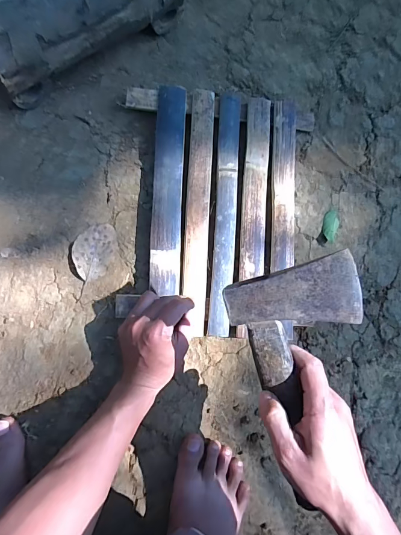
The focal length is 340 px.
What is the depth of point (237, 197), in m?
0.474
